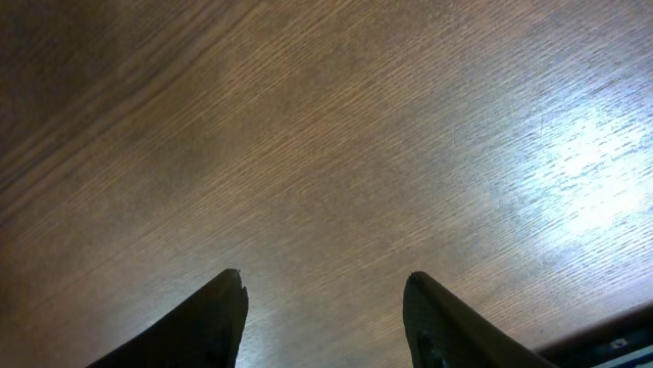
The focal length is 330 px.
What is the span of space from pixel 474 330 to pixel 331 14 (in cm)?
18.7

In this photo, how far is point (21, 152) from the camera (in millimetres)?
242

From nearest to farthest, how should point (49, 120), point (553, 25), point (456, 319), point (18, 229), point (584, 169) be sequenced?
point (456, 319) → point (553, 25) → point (584, 169) → point (49, 120) → point (18, 229)

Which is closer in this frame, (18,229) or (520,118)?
(520,118)

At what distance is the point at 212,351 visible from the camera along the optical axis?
70mm

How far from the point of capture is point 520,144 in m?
0.21

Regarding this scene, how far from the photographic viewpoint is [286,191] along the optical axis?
0.23 meters

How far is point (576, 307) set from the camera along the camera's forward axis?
0.24 m

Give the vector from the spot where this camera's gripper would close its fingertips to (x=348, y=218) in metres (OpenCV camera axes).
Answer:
(0.018, -0.010, 0.140)

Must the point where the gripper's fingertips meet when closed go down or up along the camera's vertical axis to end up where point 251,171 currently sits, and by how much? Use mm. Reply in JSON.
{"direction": "up", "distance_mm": 43}

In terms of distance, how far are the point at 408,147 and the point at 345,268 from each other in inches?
3.92

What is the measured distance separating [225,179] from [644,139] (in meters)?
0.27

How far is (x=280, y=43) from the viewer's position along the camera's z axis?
20.4 centimetres

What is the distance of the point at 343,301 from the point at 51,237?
0.780 ft

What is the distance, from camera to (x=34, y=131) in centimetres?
23.6

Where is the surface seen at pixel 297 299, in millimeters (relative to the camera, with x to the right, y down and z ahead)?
(-20, 90, 258)

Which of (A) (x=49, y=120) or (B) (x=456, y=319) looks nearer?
(B) (x=456, y=319)

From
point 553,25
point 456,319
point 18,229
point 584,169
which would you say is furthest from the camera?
point 18,229

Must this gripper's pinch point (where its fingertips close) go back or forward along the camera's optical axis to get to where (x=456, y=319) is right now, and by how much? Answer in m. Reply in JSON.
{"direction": "back", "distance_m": 0.030}

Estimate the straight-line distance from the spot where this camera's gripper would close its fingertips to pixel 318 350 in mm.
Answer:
205

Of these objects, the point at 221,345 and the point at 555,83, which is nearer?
the point at 221,345

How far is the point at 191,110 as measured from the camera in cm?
22.1

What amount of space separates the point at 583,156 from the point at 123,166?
31.0cm

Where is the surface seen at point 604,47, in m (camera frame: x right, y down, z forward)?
(0.162, -0.078, 0.189)

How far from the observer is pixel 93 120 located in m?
0.23

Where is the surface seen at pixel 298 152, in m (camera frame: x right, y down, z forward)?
(-0.017, -0.020, 0.223)

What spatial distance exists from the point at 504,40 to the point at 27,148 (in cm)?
33.3
